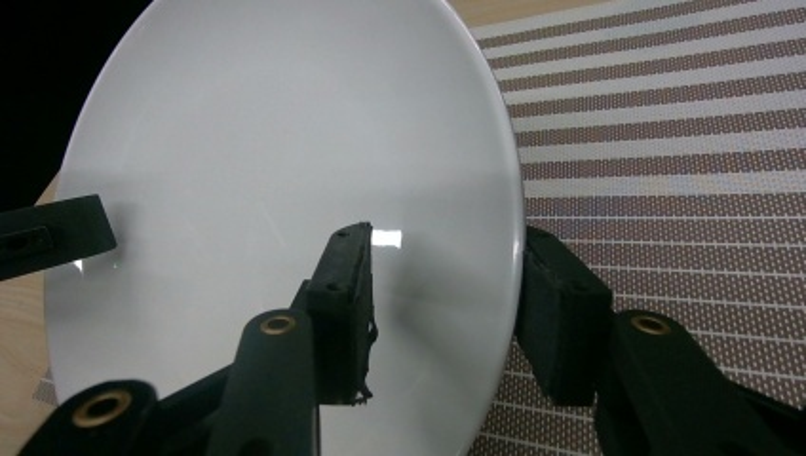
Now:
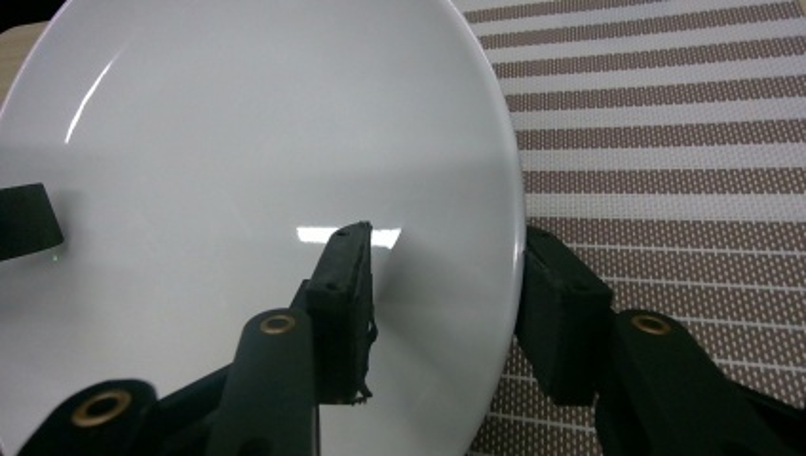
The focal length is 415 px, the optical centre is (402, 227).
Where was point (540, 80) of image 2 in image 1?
[567, 89]
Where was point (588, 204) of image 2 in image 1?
[609, 192]
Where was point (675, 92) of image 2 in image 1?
[692, 91]
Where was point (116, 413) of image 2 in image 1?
on the gripper
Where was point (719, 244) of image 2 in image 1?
[731, 221]
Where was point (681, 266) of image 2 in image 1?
[694, 242]
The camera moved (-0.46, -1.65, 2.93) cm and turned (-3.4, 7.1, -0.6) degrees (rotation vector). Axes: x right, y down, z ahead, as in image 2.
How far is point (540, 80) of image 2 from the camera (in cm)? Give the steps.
In image 1: (567, 89)
Lens distortion: small
With the camera's turn undone = (567, 89) rotated by (3.4, -7.1, 0.6) degrees = (514, 69)
Shift in x = 514 - 540 = -26 px
Pixels from centre = 514 - 402 = 112 px
Depth = (focal length × move right - pixels from centre × move ahead) / shift = (415 × (-0.46) - 112 × 2.93) / (-26) = (-190.9 - 328.16) / (-26) = -519.06 / (-26) = 20.0 cm
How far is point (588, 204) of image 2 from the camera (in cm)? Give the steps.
In image 1: (609, 192)
Lens distortion: small
With the camera's turn undone = (609, 192) rotated by (3.4, -7.1, 0.6) degrees = (550, 171)
Shift in x = 550 - 588 = -38 px
Pixels from centre = 550 - 402 = 148 px
Depth = (focal length × move right - pixels from centre × move ahead) / shift = (415 × (-0.46) - 148 × 2.93) / (-38) = (-190.9 - 433.64) / (-38) = -624.54 / (-38) = 16.4 cm
